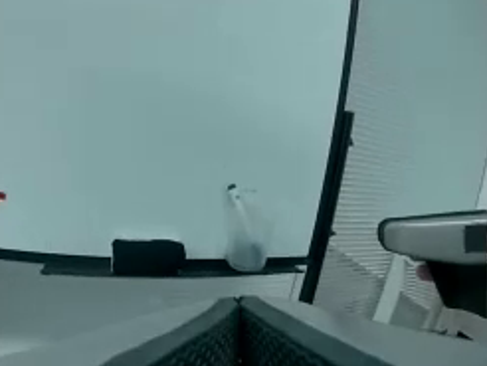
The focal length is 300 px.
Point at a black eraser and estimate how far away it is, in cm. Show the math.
Position in the image: (149, 254)
Endpoints: (111, 258), (185, 258)
Apparent size = 185 - 111 = 74 px
Actual size: about 12.0 cm
Distance from the camera = focal length * actual size / apparent size = 300 * 12.0 / 74 = 48.6 cm
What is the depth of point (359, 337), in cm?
7.3
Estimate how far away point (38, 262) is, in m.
0.425
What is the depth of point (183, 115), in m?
0.482
